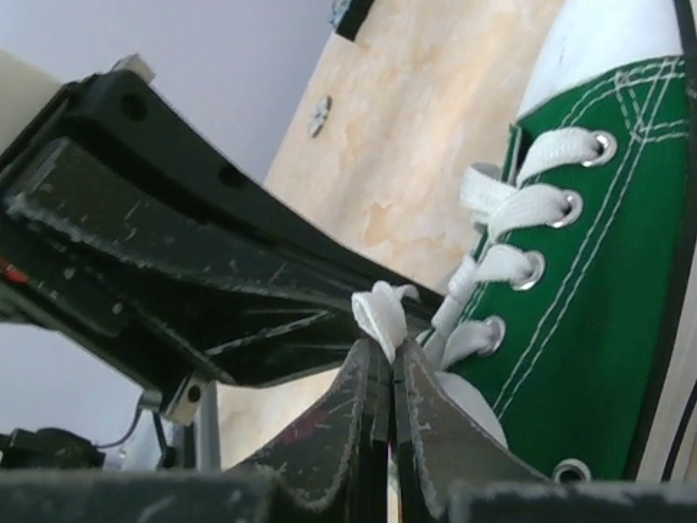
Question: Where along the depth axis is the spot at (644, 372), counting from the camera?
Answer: 13.1 centimetres.

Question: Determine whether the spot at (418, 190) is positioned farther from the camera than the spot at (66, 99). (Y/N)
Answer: Y.

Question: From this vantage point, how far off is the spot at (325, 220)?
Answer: 45.7 centimetres.

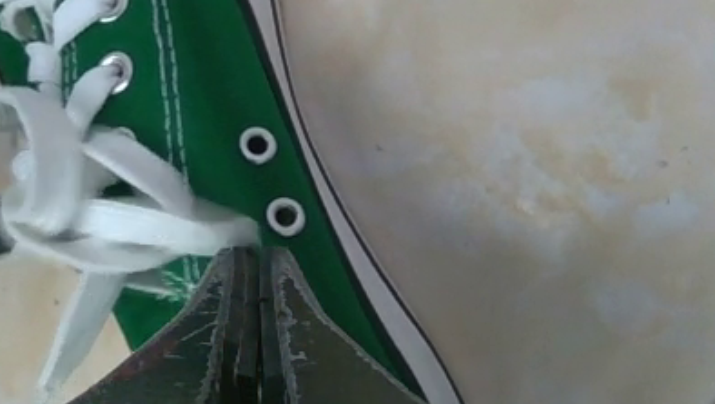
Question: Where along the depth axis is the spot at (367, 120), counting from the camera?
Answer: 20.6 centimetres.

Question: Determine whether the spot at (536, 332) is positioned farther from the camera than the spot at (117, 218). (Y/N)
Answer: Y.

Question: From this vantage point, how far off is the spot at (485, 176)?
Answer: 19.6 centimetres.

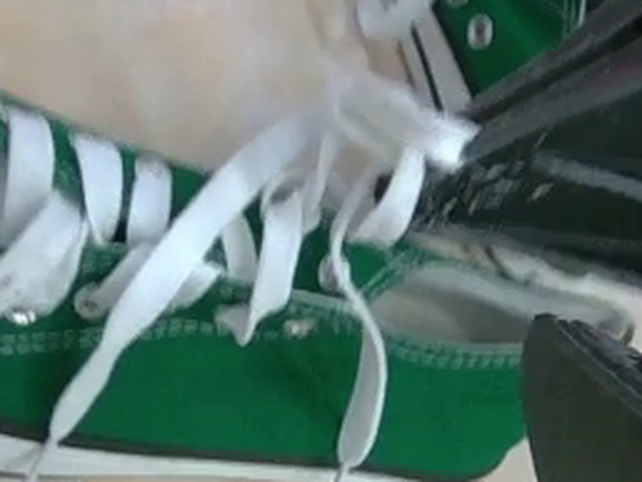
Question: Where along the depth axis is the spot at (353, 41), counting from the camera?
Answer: 40.4 centimetres.

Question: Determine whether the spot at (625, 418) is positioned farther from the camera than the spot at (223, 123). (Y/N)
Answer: N.

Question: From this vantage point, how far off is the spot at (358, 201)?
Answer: 25.1 centimetres.

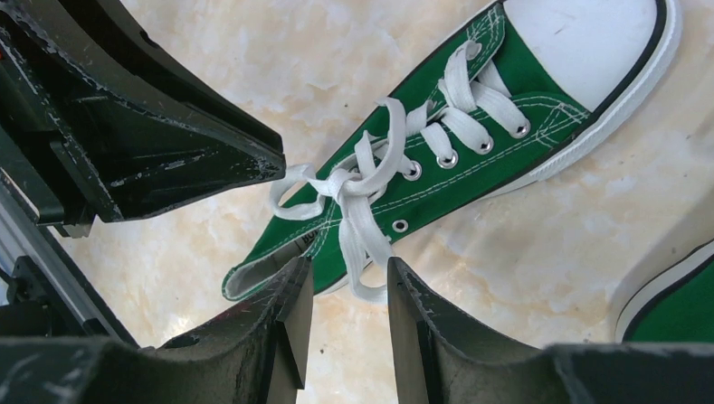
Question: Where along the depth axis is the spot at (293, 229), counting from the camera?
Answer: 23.3 centimetres.

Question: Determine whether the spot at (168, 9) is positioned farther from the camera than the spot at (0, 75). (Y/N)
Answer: Y.

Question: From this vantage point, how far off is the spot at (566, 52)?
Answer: 17.0 centimetres.

